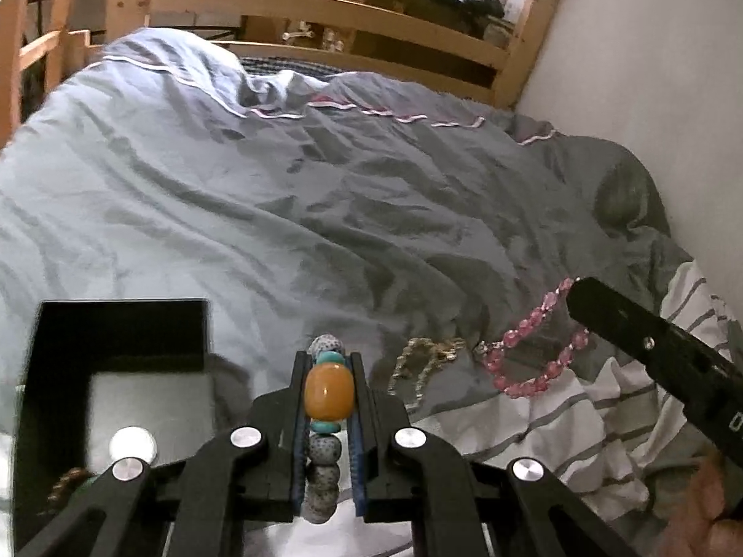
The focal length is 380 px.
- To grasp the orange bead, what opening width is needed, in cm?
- Approx. 1.2 centimeters
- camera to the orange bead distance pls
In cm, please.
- Approx. 8.8 centimeters
